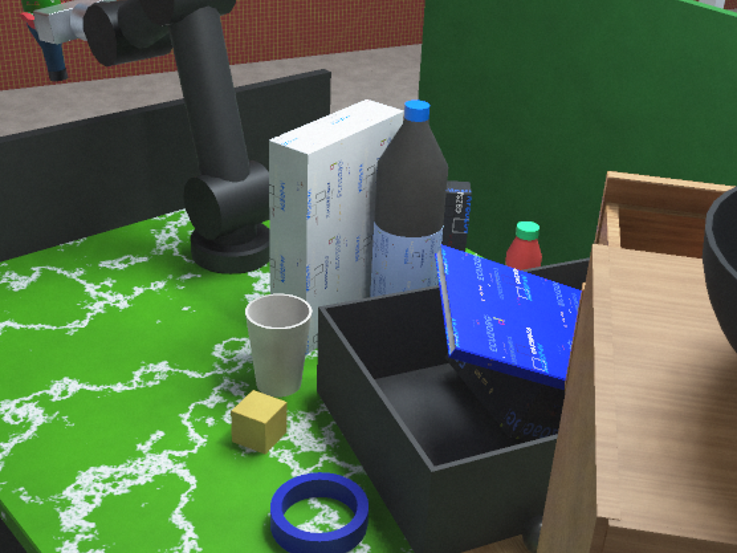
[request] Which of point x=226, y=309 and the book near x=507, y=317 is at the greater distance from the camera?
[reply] Point x=226, y=309.
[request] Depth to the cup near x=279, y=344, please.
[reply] The depth is 1.13m.
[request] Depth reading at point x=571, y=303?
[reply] 1.12m.
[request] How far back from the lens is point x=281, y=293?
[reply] It's roughly 1.24m from the lens.
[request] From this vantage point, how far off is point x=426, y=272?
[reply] Its depth is about 1.25m.
